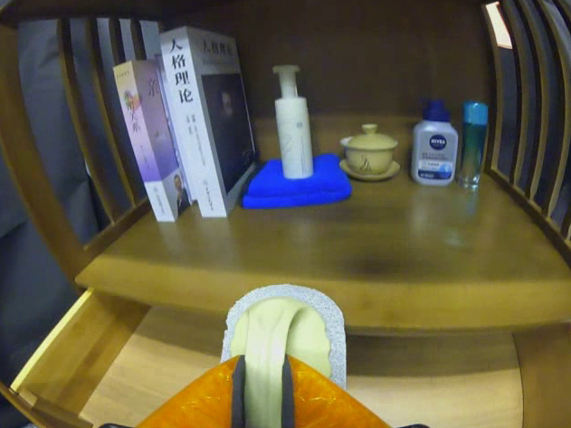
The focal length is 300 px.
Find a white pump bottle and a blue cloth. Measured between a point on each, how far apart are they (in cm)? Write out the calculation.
White pump bottle: pixel (293, 123), depth ≈ 35.3 cm
Blue cloth: pixel (273, 191), depth ≈ 35.9 cm
Gap in the image plane ≈ 10.7 cm
Depth gap = 35.9 - 35.3 = 0.6 cm
Straight-line distance = √(gap in the image plane² + depth gap²) = √(10.7² + 0.6²) = 10.7 cm
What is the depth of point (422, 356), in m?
0.260
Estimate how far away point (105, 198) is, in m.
0.327
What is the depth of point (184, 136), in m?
0.302
